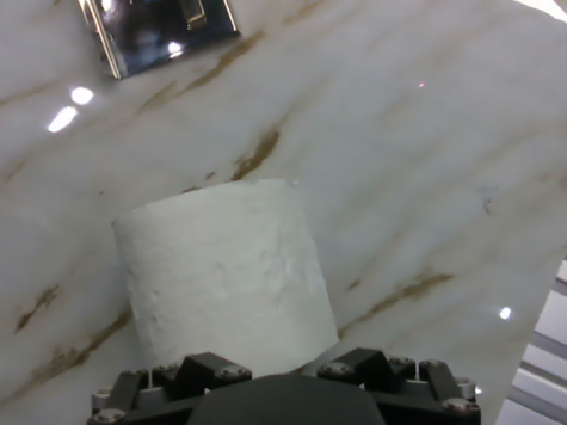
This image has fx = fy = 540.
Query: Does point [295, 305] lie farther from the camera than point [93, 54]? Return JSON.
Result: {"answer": false}
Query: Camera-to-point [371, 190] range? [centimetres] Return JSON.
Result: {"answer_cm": 37.6}
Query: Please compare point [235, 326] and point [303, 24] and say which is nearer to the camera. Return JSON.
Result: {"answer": "point [235, 326]"}
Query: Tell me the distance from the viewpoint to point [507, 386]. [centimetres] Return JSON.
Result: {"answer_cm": 35.9}
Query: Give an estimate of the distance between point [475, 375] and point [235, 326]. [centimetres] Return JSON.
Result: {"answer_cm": 18.0}
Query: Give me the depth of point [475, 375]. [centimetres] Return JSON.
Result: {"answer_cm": 36.1}
